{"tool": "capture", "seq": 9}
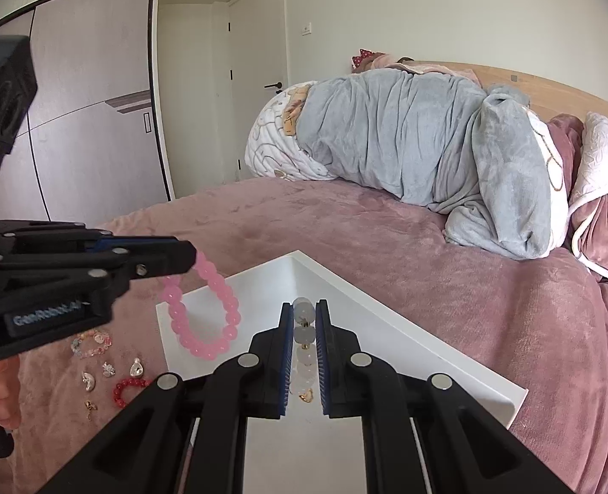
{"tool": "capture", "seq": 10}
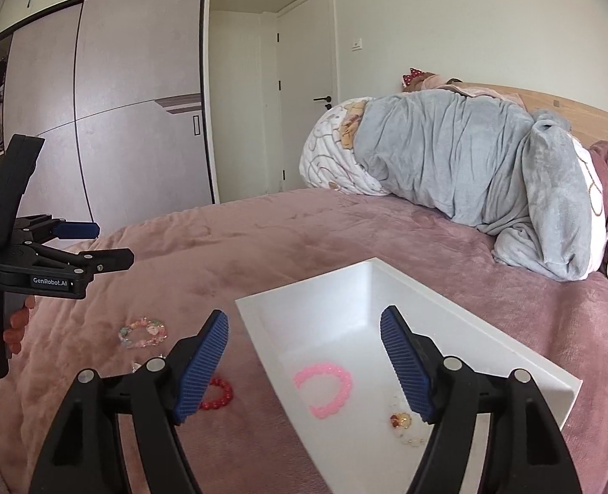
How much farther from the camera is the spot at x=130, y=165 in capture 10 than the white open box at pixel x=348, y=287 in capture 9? 44.4 in
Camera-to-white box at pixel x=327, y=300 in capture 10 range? 12.4 in
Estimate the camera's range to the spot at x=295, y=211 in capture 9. 26.5 in
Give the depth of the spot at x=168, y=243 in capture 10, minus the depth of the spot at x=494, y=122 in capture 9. 5.8 in
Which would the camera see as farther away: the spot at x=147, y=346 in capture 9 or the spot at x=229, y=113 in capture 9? the spot at x=229, y=113 in capture 9
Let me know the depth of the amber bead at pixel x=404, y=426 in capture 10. 7.8 in
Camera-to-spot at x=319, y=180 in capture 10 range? 37.6 in
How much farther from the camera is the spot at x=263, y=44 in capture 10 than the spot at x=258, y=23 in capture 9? 16.9 in
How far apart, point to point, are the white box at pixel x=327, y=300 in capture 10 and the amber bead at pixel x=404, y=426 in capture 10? 6.9 in
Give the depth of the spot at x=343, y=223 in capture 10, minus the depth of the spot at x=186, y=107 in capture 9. -51.1 in
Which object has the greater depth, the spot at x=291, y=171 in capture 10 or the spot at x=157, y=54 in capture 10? the spot at x=291, y=171 in capture 10
